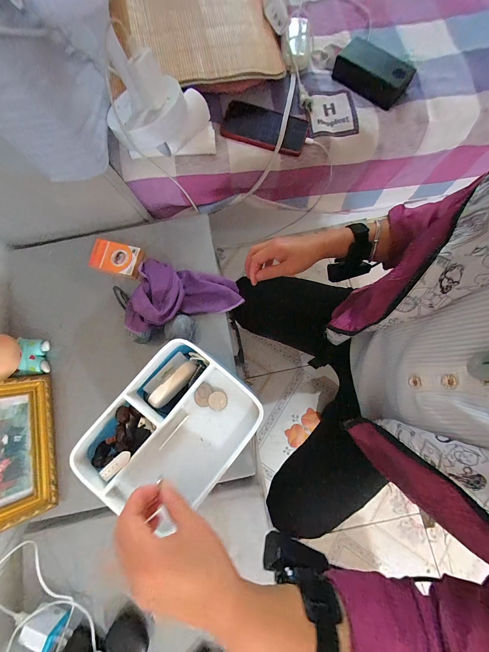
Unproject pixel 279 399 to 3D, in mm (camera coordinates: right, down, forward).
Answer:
(120, 249, 844)

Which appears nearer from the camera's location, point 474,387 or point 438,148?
point 474,387

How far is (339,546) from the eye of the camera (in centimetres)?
74.9

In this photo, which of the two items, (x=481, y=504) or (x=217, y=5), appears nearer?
(x=481, y=504)

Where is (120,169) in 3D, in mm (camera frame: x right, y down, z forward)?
(-236, -299, 477)

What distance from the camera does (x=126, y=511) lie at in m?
0.226

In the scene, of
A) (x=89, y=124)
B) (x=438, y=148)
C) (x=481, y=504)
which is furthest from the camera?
(x=438, y=148)

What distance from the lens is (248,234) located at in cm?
83.8

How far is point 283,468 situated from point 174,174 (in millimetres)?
657

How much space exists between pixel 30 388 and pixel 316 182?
0.690 metres

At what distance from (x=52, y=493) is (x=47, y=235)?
1.472 feet

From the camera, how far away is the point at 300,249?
410 millimetres

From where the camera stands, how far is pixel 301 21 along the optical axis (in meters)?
0.519

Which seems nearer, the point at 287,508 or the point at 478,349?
the point at 478,349

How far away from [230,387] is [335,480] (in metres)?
0.395

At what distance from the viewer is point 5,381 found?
14.97 inches

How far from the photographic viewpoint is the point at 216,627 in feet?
0.648

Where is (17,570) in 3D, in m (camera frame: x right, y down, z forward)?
(-0.346, 0.371, 0.381)

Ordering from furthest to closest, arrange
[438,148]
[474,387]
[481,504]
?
[438,148] > [474,387] > [481,504]

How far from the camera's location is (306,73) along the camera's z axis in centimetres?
50.8

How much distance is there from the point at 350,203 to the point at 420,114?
20.5cm

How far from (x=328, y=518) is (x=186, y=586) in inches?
16.14

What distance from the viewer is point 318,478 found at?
546 millimetres
